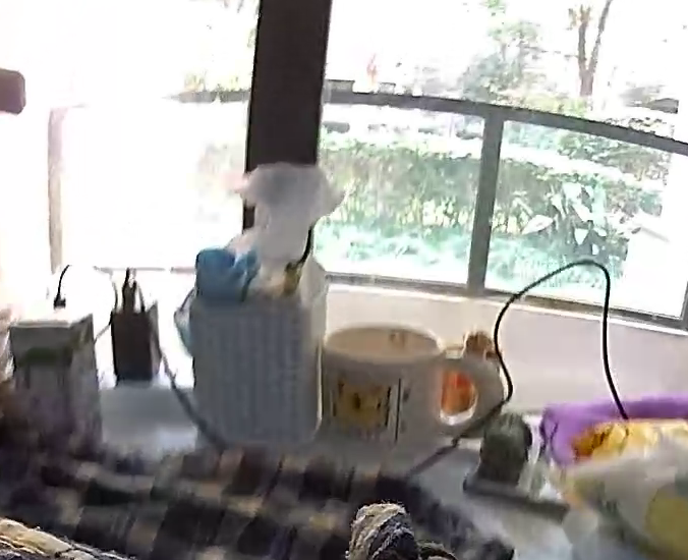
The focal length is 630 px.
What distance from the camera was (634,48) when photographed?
5.981ft

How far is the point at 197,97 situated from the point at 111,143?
1.134ft

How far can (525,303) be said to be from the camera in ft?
6.673

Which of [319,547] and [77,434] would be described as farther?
[77,434]

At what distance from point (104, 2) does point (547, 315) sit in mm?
1875

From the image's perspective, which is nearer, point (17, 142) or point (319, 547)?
point (319, 547)

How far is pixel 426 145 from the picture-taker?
6.540ft

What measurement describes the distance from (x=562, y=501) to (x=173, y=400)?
0.341 metres

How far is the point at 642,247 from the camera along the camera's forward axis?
1993 millimetres

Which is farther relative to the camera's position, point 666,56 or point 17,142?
point 17,142

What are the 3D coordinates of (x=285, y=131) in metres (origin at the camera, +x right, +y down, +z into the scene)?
(-0.055, -0.139, 0.570)

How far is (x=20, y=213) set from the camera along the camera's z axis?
6.860 feet

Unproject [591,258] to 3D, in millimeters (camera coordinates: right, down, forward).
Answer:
(833, -105, 2040)

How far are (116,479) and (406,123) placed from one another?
175.1cm

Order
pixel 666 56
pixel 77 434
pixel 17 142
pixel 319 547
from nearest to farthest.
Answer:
pixel 319 547
pixel 77 434
pixel 666 56
pixel 17 142

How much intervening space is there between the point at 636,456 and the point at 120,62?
2143 mm

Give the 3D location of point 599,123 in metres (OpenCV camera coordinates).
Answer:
(0.802, -0.553, 1.904)

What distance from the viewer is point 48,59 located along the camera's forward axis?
202.0 centimetres

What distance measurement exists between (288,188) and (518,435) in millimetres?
283

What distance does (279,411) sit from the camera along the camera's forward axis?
46.7 centimetres

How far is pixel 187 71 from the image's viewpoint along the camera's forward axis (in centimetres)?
200.2

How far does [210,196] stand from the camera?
6.877 feet

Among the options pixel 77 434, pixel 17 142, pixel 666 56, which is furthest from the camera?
pixel 17 142
